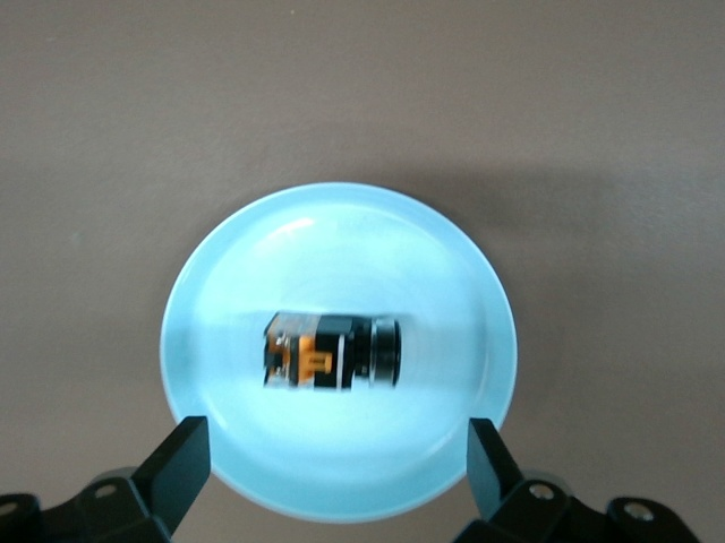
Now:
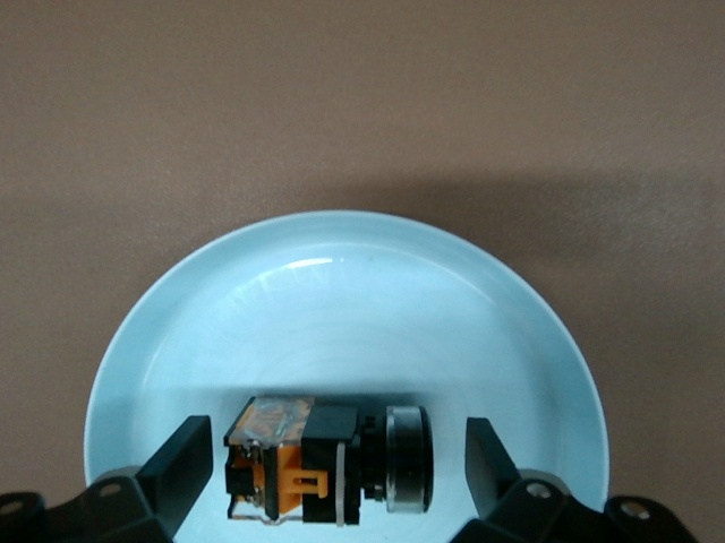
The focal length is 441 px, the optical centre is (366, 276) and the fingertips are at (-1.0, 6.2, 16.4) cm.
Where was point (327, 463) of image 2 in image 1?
[332, 349]
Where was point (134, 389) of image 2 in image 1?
[193, 310]
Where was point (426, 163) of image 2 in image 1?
[407, 152]
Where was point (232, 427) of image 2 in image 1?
[268, 326]
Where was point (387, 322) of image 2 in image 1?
[375, 264]
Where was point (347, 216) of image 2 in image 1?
[350, 187]
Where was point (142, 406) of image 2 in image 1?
[198, 319]
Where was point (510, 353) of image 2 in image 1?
[459, 290]
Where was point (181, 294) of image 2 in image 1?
[231, 238]
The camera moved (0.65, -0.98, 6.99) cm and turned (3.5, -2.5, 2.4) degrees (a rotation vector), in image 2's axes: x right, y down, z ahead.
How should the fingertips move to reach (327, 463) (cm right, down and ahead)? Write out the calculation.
In image 1: (332, 349)
Lens distortion: small
Corrected for the turn = (332, 349) rotated by (-3.5, 2.5, -2.4) degrees = (355, 378)
Disparity in y = 378 - 463 = -85 px
Pixels from centre = 378 - 276 = 102 px
Depth = (focal length × move down - pixels from centre × move ahead) / disparity = (441 × (-0.98) - 102 × 6.99) / (-85) = (-432.18 - 712.98) / (-85) = -1145.16 / (-85) = 13.5 cm
Right of the camera = (x - centre x) × depth / focal length = (327 - 366) × 13.5 / 441 = -1.2 cm
Down from the camera = (y - centre y) × depth / focal length = (463 - 276) × 13.5 / 441 = 5.7 cm
From the fingertips = (right, down, depth) - fingertips = (-1.2, 5.7, 13.5) - (-1.0, 6.2, 16.4) = (-0.2, -0.5, -2.9) cm
Between the fingers? maybe
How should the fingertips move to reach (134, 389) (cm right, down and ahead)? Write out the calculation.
In image 1: (193, 310)
Lens distortion: small
Corrected for the turn = (193, 310) rotated by (-3.5, 2.5, -2.4) degrees = (216, 343)
Disparity in x = 216 - 134 = 82 px
Pixels from centre = 216 - 366 = -150 px
Depth = (focal length × move right - pixels from centre × move ahead) / disparity = (441 × 0.65 - (-150) × 6.99) / 82 = (286.65 - (-1048.5)) / 82 = 1335.15 / 82 = 16.3 cm
Right of the camera = (x - centre x) × depth / focal length = (134 - 366) × 16.3 / 441 = -8.6 cm
Down from the camera = (y - centre y) × depth / focal length = (389 - 276) × 16.3 / 441 = 4.2 cm
From the fingertips = (right, down, depth) - fingertips = (-8.6, 4.2, 16.3) - (-1.0, 6.2, 16.4) = (-7.6, -2.0, -0.1) cm
Between the fingers? no
